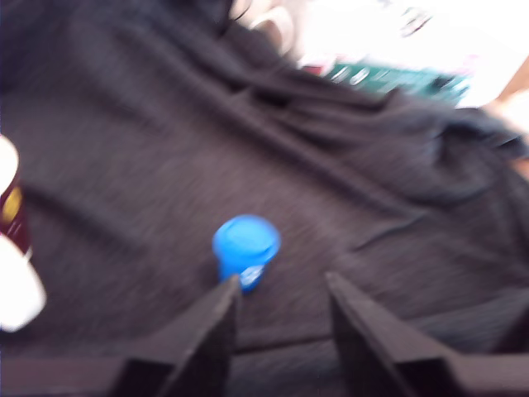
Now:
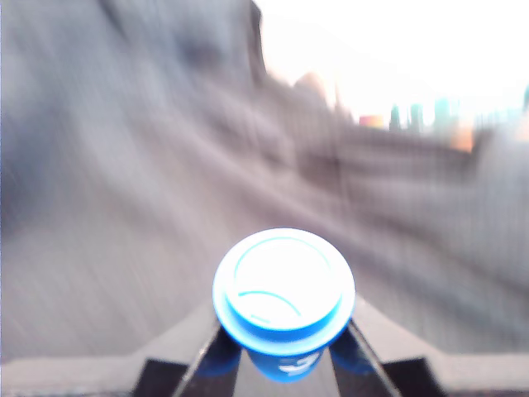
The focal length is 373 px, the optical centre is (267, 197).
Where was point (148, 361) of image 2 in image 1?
on the gripper
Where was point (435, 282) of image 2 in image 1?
[293, 151]
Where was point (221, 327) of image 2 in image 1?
on the gripper
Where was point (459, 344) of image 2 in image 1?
[301, 188]
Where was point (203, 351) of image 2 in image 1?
on the gripper
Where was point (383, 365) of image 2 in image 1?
on the gripper
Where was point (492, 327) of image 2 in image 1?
[326, 181]
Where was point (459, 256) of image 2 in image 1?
[315, 139]
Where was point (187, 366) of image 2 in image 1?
on the gripper
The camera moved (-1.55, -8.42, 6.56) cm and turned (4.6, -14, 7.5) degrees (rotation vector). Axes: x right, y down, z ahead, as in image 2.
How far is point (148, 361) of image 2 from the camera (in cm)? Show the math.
Match in image 1: it moves with the camera, so can't triangulate
Depth by eye ≈ 5.9 cm
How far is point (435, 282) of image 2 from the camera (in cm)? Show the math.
Match in image 1: (293, 151)
Lens distortion: small
With the camera's turn undone = (293, 151) rotated by (-4.6, 14, -7.5) degrees = (383, 171)
Disparity in y = 171 − 282 = -111 px
Pixels from centre = 171 − 197 = -26 px
Depth = (focal length × move down − pixels from centre × move ahead) ÷ disparity = (373 × (-8.42) − (-26) × 6.56) ÷ (-111) = (-3140.66 − (-170.56)) ÷ (-111) = -2970.1 ÷ (-111) = 26.8 cm
